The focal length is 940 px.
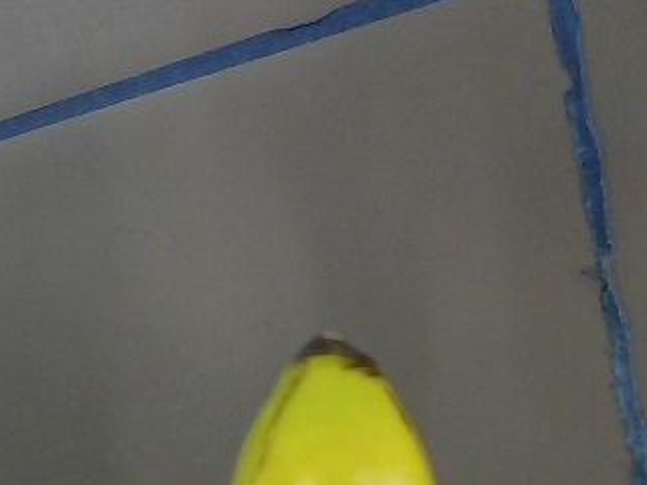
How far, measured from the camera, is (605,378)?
0.323 m

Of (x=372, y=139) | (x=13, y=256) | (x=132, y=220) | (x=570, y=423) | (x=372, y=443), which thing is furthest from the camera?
(x=13, y=256)

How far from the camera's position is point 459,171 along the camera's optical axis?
0.344 metres

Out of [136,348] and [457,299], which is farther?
[136,348]

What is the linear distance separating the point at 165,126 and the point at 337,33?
9.5 cm

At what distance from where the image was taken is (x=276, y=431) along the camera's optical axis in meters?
0.138

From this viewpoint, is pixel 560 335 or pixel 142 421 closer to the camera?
pixel 560 335

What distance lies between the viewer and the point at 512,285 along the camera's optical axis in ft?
1.106

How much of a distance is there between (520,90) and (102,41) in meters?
0.203

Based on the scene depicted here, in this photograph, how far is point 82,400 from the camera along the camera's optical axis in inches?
17.77

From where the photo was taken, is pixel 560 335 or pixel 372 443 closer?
pixel 372 443

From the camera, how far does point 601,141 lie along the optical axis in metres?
0.318

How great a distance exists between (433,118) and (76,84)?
188mm

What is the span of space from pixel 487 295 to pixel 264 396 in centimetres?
10.9

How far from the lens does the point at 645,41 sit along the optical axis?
309 mm

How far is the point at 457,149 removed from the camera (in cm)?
34.4

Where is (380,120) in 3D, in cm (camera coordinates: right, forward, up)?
(2.2, 35.9, 4.7)

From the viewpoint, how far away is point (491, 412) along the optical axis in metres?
0.344

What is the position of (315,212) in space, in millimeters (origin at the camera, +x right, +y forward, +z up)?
(-3, 377, 12)

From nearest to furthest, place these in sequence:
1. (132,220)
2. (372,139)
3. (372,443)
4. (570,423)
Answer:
(372,443), (570,423), (372,139), (132,220)

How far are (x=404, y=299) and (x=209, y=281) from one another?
3.66 inches

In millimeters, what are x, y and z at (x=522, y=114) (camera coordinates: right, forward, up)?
(69, 331, 45)

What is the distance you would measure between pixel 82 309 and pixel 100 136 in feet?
0.276
